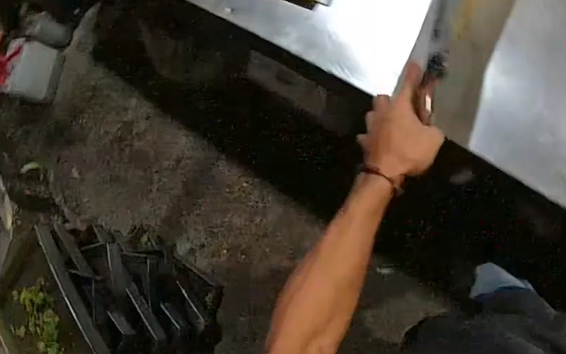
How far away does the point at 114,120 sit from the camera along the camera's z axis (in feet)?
5.880

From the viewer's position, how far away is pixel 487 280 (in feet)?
2.244

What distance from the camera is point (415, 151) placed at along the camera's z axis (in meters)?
0.443

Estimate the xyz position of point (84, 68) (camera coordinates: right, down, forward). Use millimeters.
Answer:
(-1019, -518, 1928)

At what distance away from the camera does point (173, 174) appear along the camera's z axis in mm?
1604

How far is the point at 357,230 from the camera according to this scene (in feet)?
1.394

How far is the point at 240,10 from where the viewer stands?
714mm

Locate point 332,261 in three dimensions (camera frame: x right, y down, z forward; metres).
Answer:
(0.046, 0.081, 0.407)

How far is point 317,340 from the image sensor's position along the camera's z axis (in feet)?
1.261

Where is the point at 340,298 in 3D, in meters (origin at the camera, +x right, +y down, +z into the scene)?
(0.054, 0.119, 0.408)

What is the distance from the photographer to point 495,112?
543mm

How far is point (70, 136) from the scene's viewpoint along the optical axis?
188.5cm
